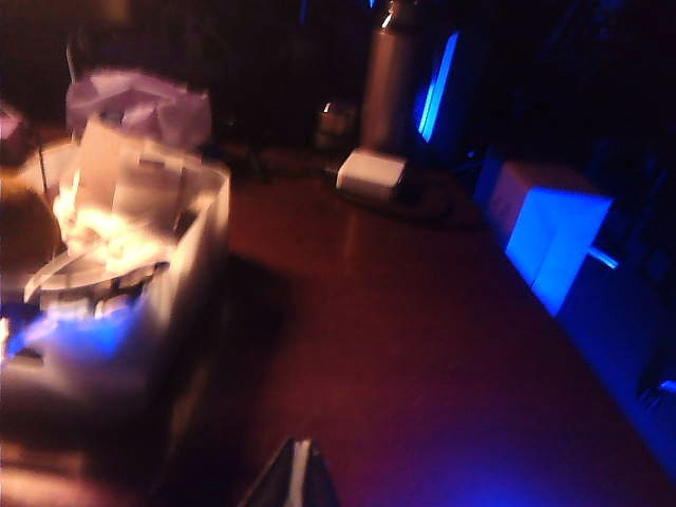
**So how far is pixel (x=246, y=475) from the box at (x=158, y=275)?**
roughly 5.1 inches

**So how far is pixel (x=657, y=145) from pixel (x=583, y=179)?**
roughly 53.7 inches

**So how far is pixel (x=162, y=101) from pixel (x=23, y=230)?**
roughly 11.5 inches

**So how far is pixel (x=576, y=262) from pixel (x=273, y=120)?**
roughly 20.3 inches

